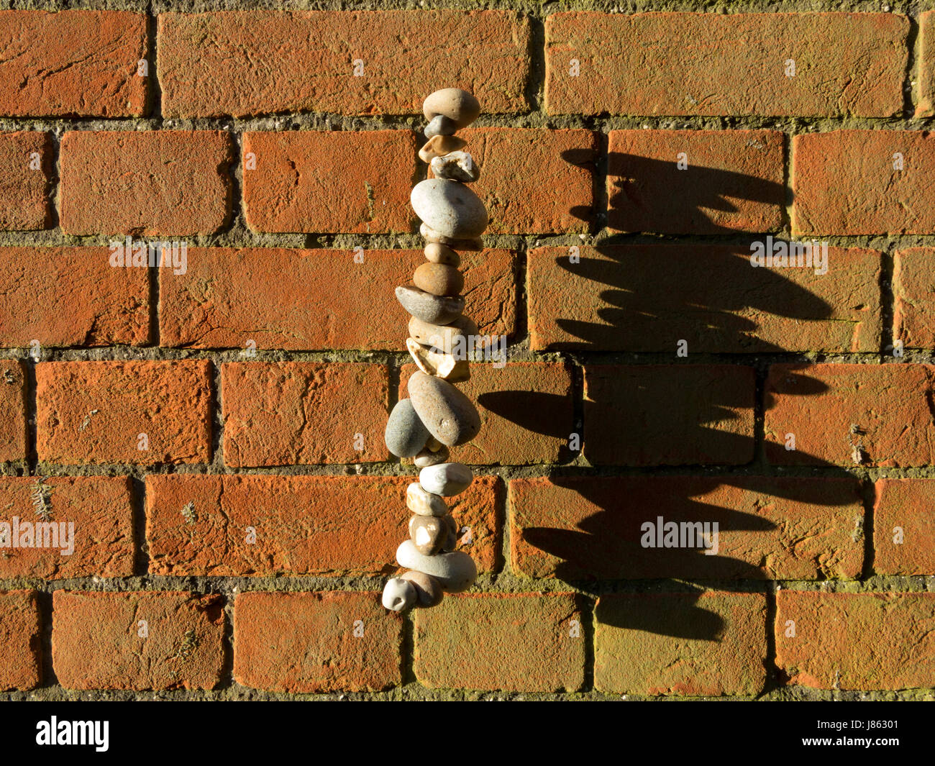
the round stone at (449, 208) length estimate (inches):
2
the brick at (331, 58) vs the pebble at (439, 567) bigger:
brick
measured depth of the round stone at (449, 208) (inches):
20
